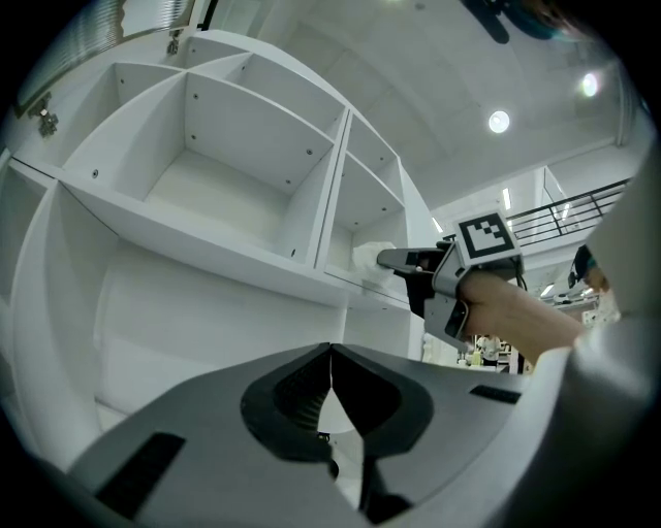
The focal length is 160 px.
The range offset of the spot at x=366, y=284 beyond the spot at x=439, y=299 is 0.11 metres.
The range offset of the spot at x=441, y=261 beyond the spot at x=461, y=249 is 0.03 metres.
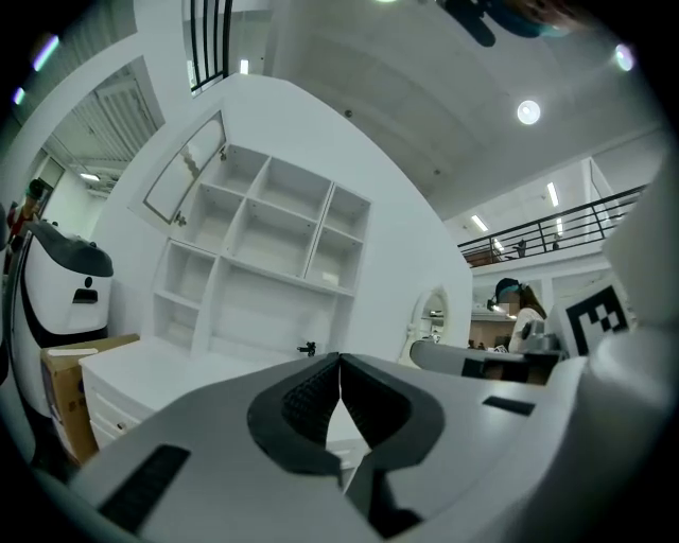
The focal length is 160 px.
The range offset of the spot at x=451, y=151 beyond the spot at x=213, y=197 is 2.38 metres.
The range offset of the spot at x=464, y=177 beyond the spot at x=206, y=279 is 2.71 metres.
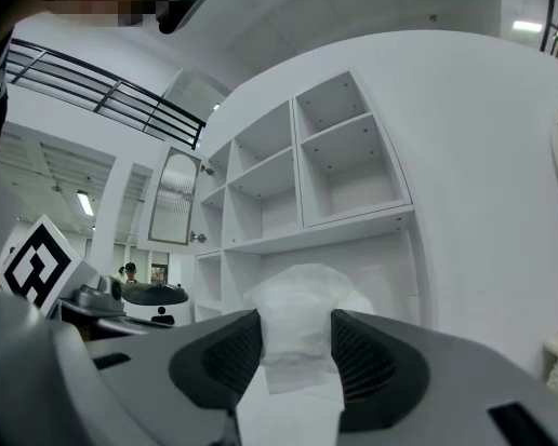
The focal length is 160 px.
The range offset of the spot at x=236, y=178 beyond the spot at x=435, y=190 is 0.34 metres.
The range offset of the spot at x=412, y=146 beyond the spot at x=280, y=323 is 0.42 metres.
